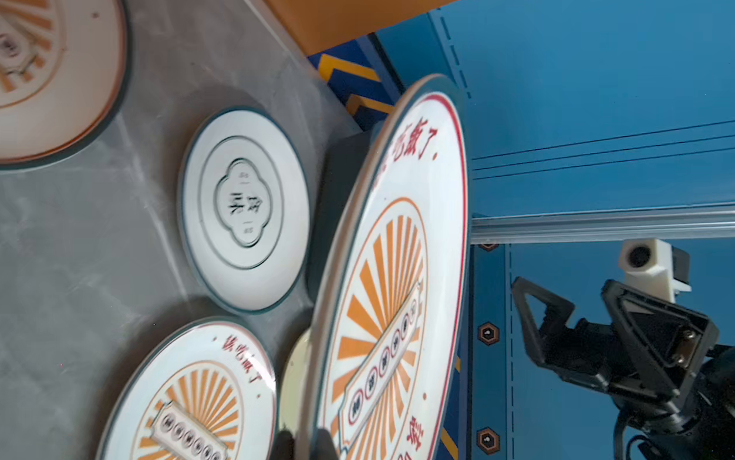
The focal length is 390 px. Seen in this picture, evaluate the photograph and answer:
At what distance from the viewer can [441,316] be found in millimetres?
218

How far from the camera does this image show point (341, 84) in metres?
0.568

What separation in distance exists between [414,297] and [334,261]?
10.3 cm

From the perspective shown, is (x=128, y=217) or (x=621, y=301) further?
(x=621, y=301)

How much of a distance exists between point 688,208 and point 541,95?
0.442 metres

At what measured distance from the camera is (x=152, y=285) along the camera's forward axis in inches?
10.83

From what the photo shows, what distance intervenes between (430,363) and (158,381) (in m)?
0.196

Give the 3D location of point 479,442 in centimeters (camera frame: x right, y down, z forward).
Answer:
(21.8, 40.1, 84.9)

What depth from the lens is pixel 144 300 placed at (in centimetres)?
26.8

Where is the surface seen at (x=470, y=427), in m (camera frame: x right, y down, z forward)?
(0.204, 0.381, 0.863)

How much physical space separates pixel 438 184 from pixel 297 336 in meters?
0.316

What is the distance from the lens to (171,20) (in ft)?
0.984

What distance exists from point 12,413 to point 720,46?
27.54 inches

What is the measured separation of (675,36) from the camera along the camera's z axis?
47.9 centimetres

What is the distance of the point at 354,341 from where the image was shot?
126 millimetres

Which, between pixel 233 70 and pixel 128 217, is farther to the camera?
pixel 233 70

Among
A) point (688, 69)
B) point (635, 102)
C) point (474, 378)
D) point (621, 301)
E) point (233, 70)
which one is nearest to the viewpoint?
point (621, 301)

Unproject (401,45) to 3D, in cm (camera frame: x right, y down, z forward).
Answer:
(3.8, -21.3, 49.9)

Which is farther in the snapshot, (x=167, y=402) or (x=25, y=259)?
(x=167, y=402)

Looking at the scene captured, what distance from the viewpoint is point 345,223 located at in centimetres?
9.1

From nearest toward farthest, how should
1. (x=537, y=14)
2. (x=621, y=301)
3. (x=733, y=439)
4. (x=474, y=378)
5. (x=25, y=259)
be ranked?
(x=25, y=259) → (x=621, y=301) → (x=733, y=439) → (x=537, y=14) → (x=474, y=378)

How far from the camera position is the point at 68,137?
0.210 meters

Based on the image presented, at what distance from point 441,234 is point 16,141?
9.09 inches
